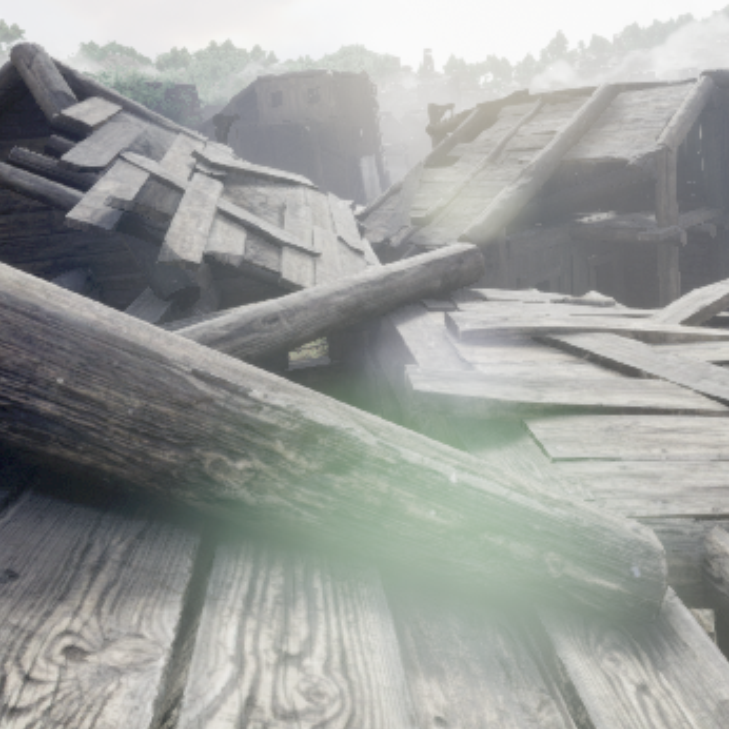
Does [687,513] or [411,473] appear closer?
[411,473]

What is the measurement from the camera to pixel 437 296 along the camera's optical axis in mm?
6516

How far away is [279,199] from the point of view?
9573 mm

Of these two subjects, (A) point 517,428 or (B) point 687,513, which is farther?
(A) point 517,428

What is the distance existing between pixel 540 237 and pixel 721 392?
10.6 metres

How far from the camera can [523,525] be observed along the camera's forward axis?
2037 mm

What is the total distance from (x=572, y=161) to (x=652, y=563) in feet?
42.7

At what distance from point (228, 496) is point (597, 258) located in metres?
14.9

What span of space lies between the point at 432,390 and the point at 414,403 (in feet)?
0.39

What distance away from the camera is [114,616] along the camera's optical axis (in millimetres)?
1450

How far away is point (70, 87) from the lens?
9749 millimetres

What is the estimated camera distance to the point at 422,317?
19.3 feet

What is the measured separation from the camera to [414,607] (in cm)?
193

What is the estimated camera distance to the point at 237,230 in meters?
7.74

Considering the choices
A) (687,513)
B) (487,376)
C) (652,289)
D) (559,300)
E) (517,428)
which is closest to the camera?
(687,513)

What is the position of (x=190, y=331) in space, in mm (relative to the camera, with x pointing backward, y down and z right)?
(-5015, -269, -1199)

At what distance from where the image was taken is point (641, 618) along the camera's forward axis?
212 cm

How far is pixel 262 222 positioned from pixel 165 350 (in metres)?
6.56

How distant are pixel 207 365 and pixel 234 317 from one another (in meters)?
3.42

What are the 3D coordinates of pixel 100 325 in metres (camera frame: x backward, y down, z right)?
(-1.78, -0.11, -0.64)

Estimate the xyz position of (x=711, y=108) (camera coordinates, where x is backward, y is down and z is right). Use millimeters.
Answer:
(-13143, -5540, 7508)

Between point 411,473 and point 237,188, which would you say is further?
point 237,188

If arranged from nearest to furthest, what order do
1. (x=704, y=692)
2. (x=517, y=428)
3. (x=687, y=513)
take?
(x=704, y=692) < (x=687, y=513) < (x=517, y=428)
